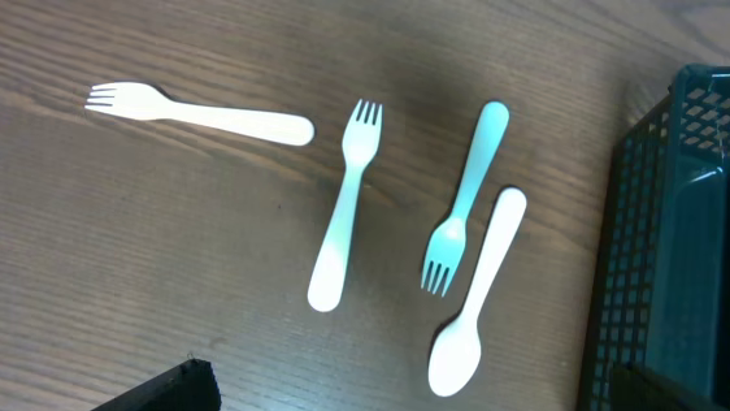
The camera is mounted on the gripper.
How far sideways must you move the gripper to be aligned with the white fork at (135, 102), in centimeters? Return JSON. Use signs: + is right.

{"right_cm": -19.4}

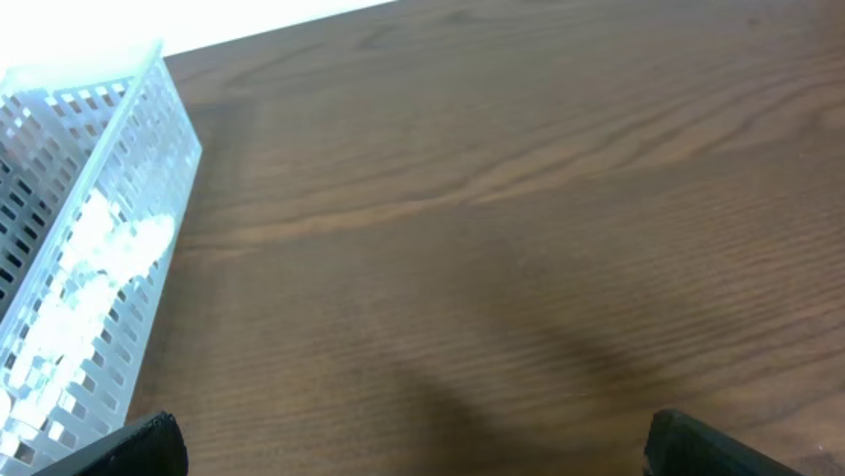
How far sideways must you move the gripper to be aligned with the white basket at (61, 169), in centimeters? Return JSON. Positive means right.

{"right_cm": -27.7}

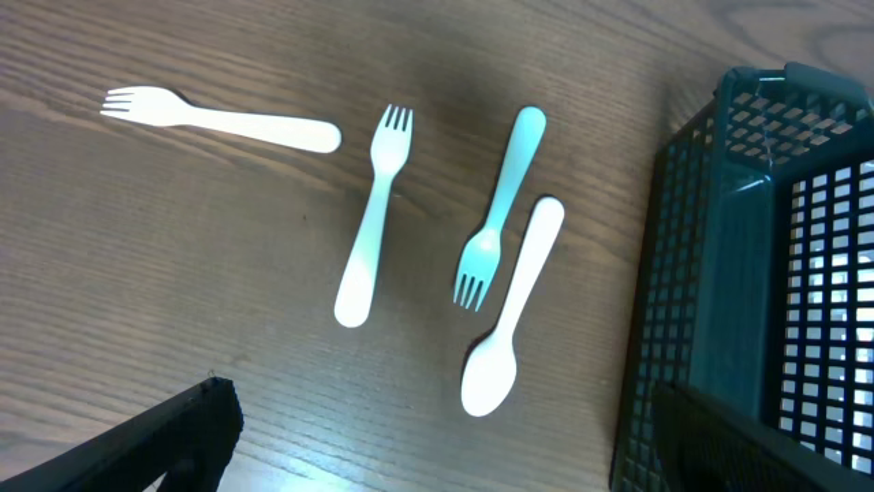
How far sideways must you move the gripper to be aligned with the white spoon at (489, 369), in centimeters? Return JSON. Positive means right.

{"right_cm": 3.3}

